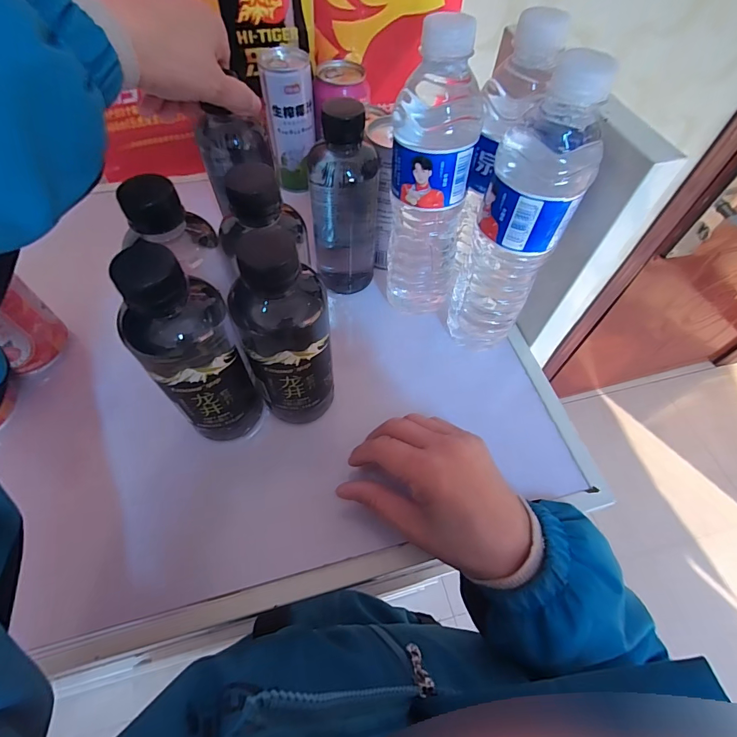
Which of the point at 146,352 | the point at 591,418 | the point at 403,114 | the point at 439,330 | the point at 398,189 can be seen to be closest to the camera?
the point at 146,352

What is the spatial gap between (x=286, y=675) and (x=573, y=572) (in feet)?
0.58

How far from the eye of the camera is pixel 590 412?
168.3 cm

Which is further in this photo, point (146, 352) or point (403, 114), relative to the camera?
point (403, 114)

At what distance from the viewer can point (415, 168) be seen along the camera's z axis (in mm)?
276

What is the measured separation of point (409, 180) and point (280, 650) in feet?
1.05

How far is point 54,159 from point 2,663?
20.8 cm

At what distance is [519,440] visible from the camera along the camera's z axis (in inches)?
13.51

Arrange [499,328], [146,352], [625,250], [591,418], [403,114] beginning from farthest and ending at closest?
[591,418] → [625,250] → [499,328] → [403,114] → [146,352]

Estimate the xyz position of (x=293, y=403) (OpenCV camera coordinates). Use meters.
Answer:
(-0.056, 0.026, 0.299)

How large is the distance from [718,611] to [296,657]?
5.817ft

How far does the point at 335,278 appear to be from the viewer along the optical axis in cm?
41.2

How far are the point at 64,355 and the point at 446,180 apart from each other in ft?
1.17

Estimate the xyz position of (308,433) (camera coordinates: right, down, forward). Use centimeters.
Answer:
(-5.1, 5.6, 34.3)

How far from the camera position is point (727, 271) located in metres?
1.50

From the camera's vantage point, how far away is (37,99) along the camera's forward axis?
0.557ft

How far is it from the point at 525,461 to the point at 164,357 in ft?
0.92

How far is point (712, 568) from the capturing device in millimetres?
1350

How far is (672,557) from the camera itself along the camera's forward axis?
1450mm

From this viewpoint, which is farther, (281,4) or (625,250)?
(625,250)

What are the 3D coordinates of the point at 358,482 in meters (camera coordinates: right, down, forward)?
(-0.007, 0.076, 0.270)

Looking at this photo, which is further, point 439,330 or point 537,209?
point 439,330

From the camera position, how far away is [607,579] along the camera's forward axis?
25.2cm
